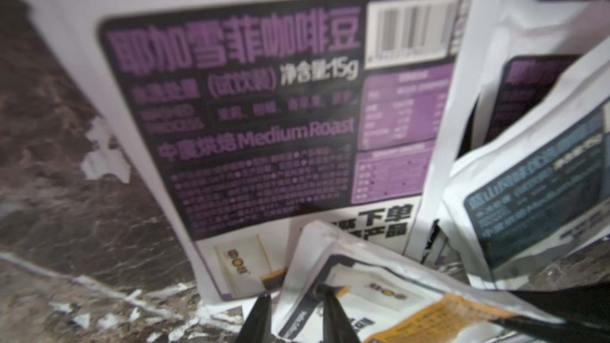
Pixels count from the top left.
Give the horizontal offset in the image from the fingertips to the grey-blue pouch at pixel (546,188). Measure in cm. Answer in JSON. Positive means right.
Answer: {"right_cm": 9.7}
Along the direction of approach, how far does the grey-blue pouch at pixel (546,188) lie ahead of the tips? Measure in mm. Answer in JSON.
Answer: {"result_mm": 16}
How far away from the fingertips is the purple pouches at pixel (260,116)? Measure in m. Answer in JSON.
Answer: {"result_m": 0.075}
